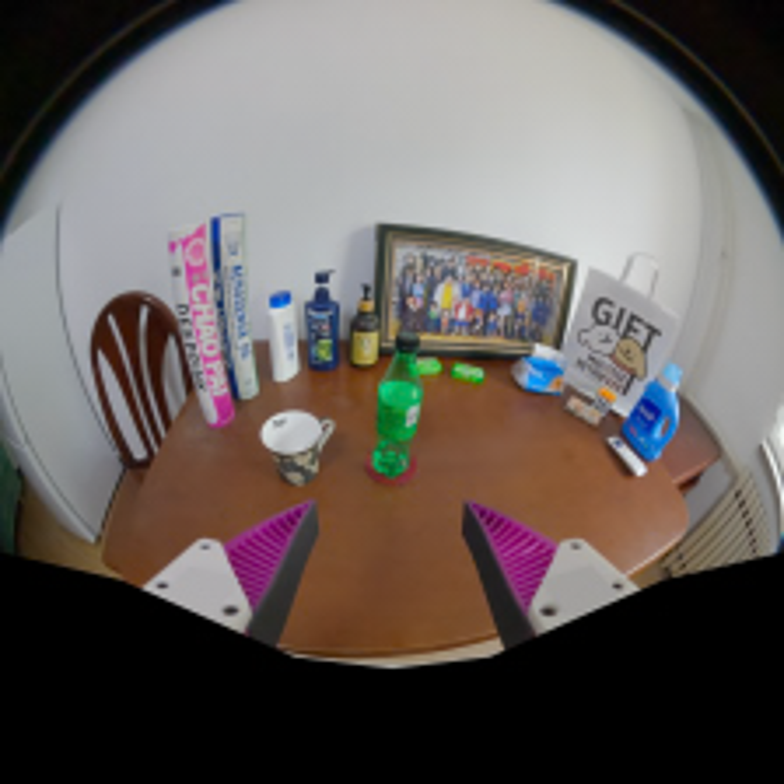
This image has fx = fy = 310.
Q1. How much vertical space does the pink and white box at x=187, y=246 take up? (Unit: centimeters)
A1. Its top is 38.2 cm up.

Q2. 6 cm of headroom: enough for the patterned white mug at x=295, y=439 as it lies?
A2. no

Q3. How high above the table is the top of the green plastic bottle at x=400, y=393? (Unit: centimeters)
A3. Its top is 24.1 cm up.

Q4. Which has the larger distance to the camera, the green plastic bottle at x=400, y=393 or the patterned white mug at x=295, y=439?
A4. My answer is the patterned white mug.

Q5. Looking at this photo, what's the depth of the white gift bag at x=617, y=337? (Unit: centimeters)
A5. The depth is 65.8 cm.

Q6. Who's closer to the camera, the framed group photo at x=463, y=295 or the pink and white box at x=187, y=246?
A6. Pretty sure it's the pink and white box.

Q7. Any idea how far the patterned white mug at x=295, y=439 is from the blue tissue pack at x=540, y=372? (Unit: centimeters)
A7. It's about 61.9 cm.

